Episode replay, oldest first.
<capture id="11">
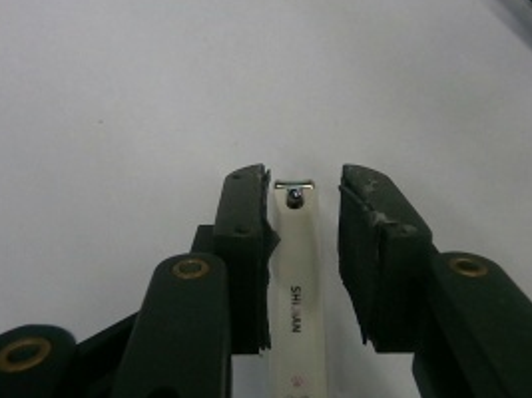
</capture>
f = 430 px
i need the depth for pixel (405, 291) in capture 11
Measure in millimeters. Pixel (405, 291) in capture 11 has a depth from the camera of 76mm.
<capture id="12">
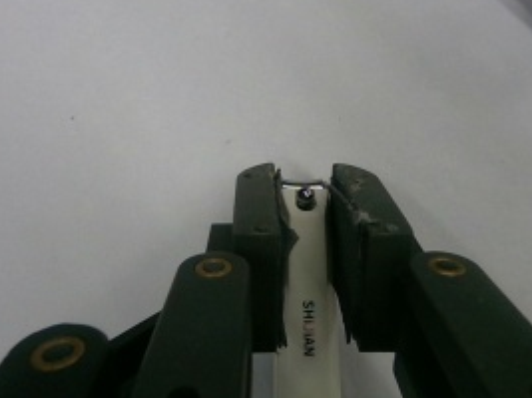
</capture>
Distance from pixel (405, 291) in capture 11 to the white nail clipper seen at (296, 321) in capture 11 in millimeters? The distance of the white nail clipper seen at (296, 321) in capture 11 from pixel (405, 291) in capture 11 is about 27mm.
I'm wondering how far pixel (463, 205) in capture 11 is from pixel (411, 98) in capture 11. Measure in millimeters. Pixel (463, 205) in capture 11 lies at a distance from pixel (411, 98) in capture 11 of about 36mm.
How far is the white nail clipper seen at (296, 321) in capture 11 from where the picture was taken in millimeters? The camera depth at the white nail clipper seen at (296, 321) in capture 11 is 93mm.
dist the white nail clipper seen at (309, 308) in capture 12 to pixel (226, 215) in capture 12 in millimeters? The vector from the white nail clipper seen at (309, 308) in capture 12 to pixel (226, 215) in capture 12 has a length of 36mm.
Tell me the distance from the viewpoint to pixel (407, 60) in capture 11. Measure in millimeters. Pixel (407, 60) in capture 11 is at a depth of 136mm.
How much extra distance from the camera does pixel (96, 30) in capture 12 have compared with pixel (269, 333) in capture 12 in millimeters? Measured from the camera, pixel (96, 30) in capture 12 sits behind pixel (269, 333) in capture 12 by 50mm.
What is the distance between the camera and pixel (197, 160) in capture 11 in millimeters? The distance between the lens and pixel (197, 160) in capture 11 is 134mm.
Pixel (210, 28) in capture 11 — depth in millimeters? The z-distance from the camera to pixel (210, 28) in capture 11 is 144mm.
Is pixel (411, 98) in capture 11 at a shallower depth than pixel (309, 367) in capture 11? No.
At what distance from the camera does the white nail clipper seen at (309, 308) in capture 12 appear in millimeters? The white nail clipper seen at (309, 308) in capture 12 has a depth from the camera of 89mm.
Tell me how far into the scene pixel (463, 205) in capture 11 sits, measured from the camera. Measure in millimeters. The camera is separated from pixel (463, 205) in capture 11 by 124mm.
